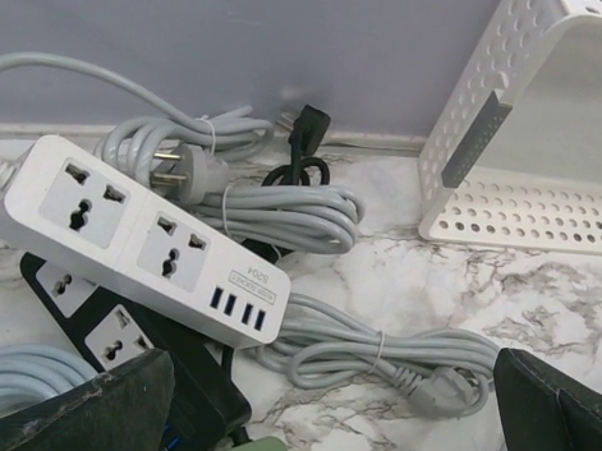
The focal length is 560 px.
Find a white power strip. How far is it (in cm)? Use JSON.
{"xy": [73, 212], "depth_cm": 26.3}
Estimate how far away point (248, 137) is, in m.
0.399
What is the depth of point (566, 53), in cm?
40.4
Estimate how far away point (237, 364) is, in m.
0.373
